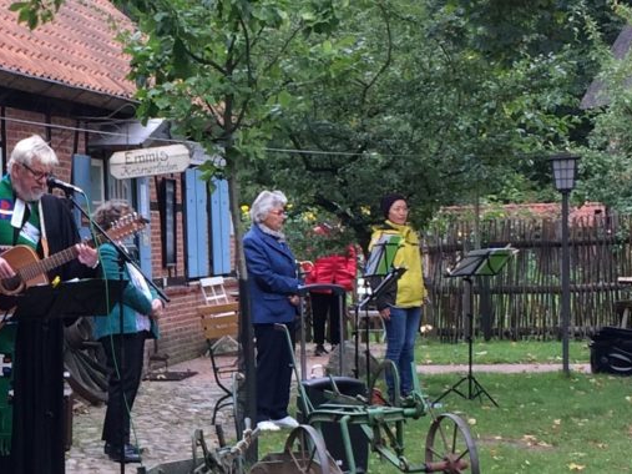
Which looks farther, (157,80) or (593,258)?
(593,258)

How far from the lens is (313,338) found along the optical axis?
17.3m

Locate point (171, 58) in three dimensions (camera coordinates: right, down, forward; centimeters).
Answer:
(-74, -92, 679)

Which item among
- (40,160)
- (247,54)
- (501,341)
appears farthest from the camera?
(501,341)

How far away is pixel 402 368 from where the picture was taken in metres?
10.2

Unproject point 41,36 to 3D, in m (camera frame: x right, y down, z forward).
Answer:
(-2.65, -1.94, 12.76)

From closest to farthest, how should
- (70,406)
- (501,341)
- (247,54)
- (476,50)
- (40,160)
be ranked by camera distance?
1. (40,160)
2. (247,54)
3. (70,406)
4. (476,50)
5. (501,341)

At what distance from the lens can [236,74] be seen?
7.17 metres

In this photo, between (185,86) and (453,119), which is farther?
(453,119)

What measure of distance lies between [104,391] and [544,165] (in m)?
19.0

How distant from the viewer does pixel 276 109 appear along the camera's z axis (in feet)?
24.7

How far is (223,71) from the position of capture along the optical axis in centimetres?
730

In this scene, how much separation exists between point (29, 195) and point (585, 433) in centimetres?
492

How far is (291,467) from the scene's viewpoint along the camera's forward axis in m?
6.44

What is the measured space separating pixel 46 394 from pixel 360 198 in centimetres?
589

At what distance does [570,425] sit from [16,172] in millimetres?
5247

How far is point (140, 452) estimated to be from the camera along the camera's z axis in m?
8.34

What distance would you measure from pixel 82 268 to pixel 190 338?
9.88m

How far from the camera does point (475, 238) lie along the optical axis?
18285mm

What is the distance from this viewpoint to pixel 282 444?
850cm

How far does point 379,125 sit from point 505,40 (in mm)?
1529

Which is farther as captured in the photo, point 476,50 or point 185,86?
point 476,50

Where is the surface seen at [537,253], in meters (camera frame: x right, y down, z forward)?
(3.06, 0.23, 18.52)
